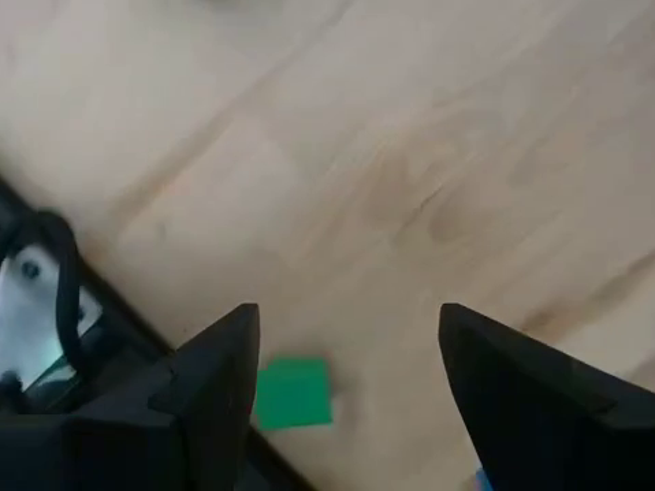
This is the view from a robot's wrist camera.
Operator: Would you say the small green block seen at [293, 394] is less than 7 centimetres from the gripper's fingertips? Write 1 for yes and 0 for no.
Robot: 0
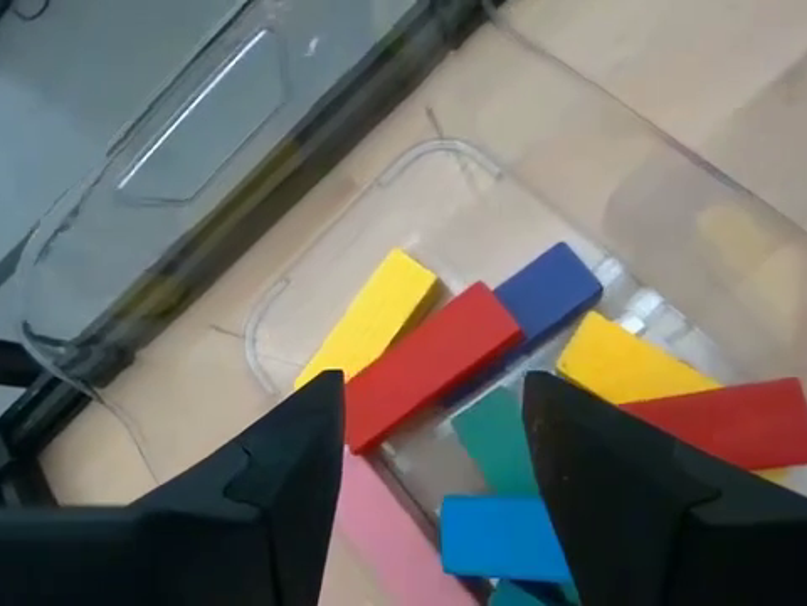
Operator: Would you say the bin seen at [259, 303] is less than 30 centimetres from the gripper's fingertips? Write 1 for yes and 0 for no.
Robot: 1
